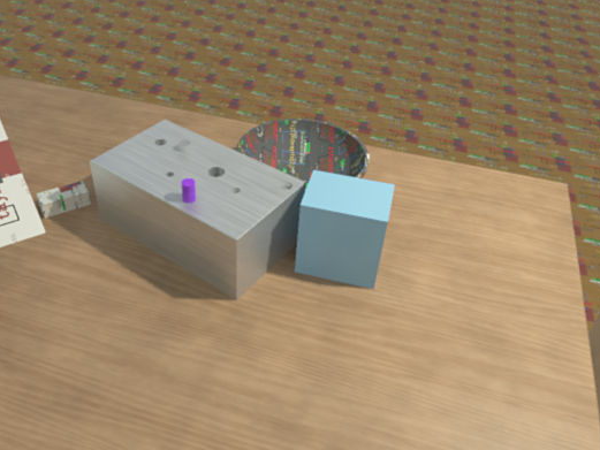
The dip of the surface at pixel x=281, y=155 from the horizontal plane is 35°.
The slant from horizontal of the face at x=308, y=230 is 90°.
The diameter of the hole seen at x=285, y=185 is 1.4 centimeters.
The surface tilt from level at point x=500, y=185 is 0°.
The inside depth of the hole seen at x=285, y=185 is 0.6 centimeters.
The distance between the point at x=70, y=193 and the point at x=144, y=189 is 13.3 centimeters.
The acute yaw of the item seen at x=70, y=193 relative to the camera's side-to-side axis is 33°.
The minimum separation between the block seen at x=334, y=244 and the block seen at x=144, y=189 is 0.5 centimeters.
